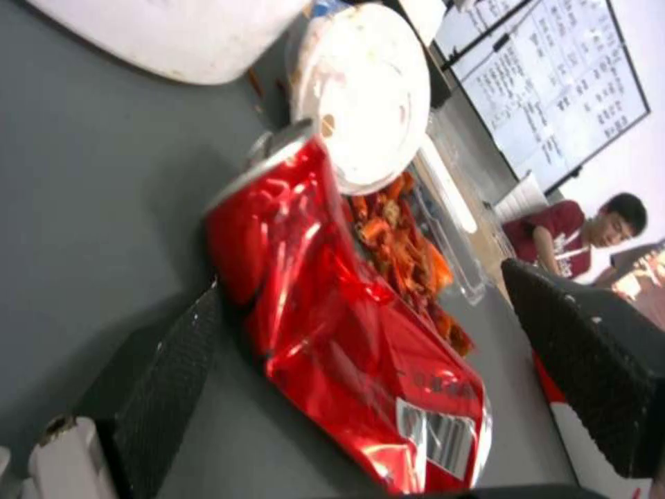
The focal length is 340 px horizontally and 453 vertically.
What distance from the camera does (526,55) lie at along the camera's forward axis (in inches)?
87.12

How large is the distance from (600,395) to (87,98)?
16.4 centimetres

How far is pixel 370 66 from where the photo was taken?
0.173 metres

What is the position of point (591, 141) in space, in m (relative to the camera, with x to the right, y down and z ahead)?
(1.915, -0.609, 2.456)

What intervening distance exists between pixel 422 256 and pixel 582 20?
261.3 centimetres

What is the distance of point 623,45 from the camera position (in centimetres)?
214.7

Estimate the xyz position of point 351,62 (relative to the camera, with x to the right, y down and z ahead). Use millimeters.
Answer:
(10, -71, 169)

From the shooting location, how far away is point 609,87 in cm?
226.8

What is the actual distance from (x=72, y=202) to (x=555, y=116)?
9.600 feet

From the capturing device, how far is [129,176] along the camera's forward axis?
11.5 centimetres

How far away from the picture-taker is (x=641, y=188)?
2.656m

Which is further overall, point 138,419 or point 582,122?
point 582,122

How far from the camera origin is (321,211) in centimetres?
11.1

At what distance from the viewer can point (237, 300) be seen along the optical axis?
0.110 metres

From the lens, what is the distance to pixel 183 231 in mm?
122

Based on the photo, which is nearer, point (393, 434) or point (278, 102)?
point (393, 434)

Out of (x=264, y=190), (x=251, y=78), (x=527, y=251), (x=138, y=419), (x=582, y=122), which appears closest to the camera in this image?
(x=138, y=419)

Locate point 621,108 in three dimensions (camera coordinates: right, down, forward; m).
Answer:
(2.024, -0.751, 2.328)

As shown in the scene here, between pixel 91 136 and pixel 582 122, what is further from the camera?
pixel 582 122

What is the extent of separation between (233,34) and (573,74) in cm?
281.0

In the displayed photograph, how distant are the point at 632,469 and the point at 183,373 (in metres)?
0.105

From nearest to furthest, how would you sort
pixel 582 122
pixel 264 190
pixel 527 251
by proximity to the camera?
pixel 264 190, pixel 527 251, pixel 582 122

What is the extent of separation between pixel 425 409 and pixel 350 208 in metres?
0.120
